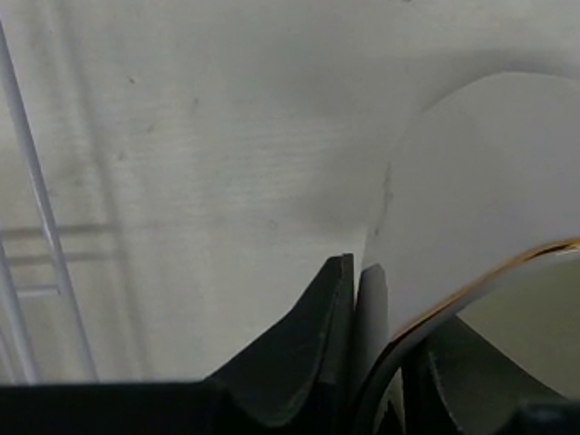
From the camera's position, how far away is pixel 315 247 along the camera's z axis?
219 mm

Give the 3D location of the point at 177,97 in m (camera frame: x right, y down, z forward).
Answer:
(-0.032, -0.035, 0.199)

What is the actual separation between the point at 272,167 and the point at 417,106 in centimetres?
4.8

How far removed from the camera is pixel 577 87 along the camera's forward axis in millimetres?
173

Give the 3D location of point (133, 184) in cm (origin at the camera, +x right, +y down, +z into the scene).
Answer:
(-4.8, -1.1, 21.4)

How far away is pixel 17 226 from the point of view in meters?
0.225

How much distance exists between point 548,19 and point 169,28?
107 mm

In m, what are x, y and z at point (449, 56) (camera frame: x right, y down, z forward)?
(0.046, -0.046, 0.185)

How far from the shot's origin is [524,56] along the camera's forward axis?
18.3 cm

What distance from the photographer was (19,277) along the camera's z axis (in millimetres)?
235

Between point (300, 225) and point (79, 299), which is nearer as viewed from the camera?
point (300, 225)

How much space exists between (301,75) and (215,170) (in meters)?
0.041

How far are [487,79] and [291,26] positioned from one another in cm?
5.8

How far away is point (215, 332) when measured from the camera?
0.783ft

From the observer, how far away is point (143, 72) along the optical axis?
0.644 feet

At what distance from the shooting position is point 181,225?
219mm

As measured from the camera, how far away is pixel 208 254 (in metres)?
0.224

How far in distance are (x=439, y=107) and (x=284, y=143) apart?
48 mm

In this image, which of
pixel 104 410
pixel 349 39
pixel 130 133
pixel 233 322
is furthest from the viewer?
pixel 233 322

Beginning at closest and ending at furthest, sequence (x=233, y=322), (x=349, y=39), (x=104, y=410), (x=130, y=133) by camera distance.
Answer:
(x=104, y=410), (x=349, y=39), (x=130, y=133), (x=233, y=322)

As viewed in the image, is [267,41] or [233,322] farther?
[233,322]

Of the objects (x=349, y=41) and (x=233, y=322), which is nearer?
(x=349, y=41)

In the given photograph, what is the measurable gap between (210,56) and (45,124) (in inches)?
2.15
